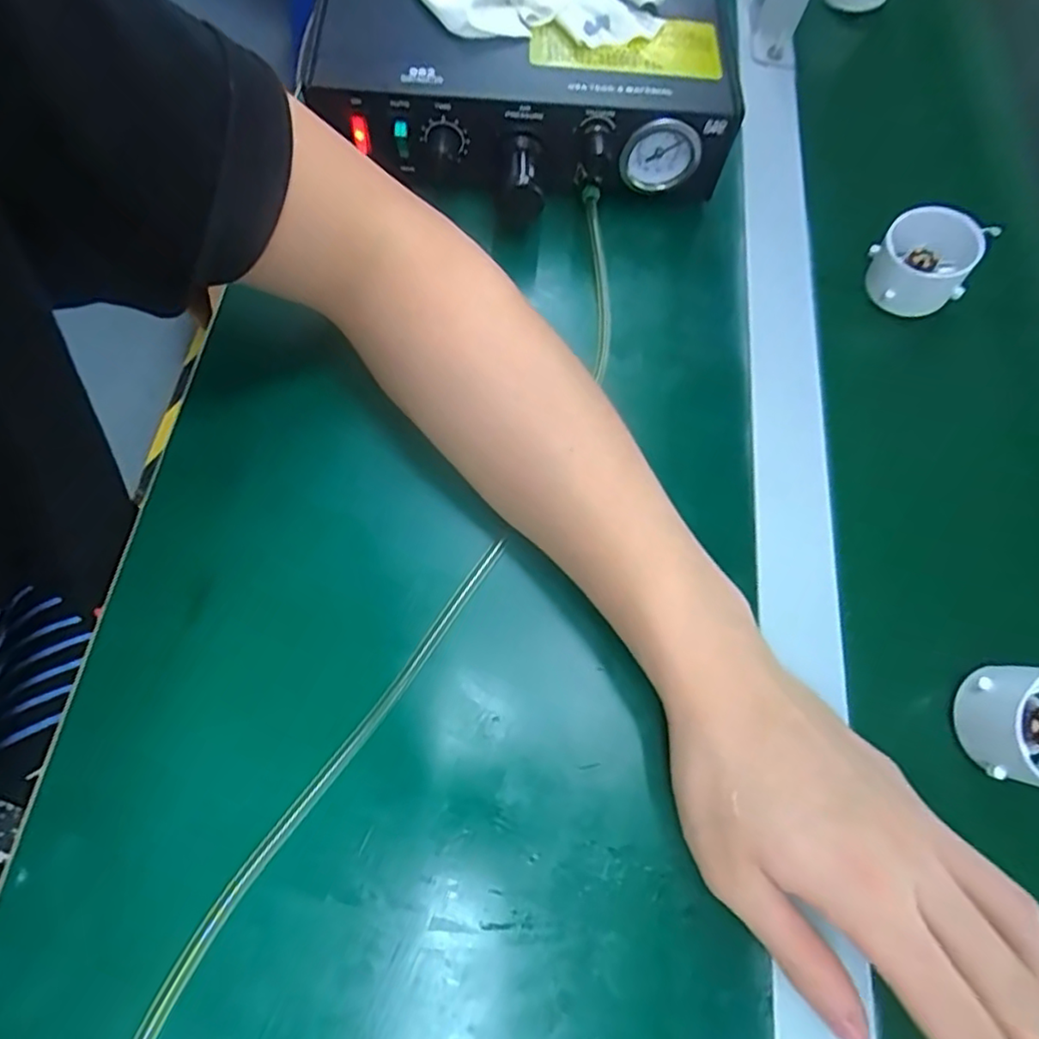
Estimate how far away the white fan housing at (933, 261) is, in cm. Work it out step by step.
Opposite edges: (955, 209), (889, 314)
Physical span ≈ 7.5 cm
Apparent span = √((955 - 889)² + (314 - 209)²) = 124 px
Focal length ≈ 620 px
Depth = focal length × physical span / apparent span = 620 × 7.5 / 124 = 37.5 cm
